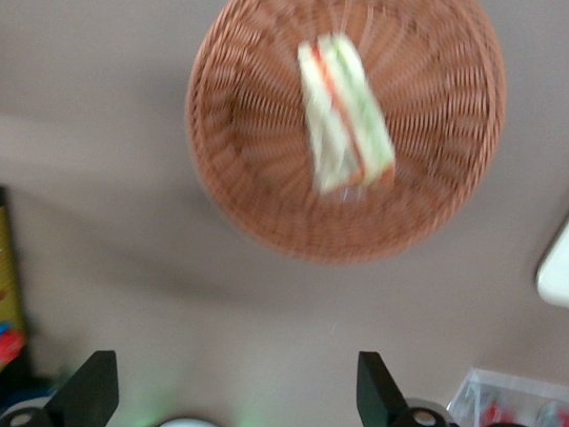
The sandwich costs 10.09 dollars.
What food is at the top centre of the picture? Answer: Sandwich
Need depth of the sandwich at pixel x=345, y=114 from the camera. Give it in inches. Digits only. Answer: 13.3
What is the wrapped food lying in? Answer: Basket
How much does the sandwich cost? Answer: The sandwich costs 10.09 dollars.
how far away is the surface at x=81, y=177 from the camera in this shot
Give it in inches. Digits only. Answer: 19.0
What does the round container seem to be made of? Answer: Woven wicker
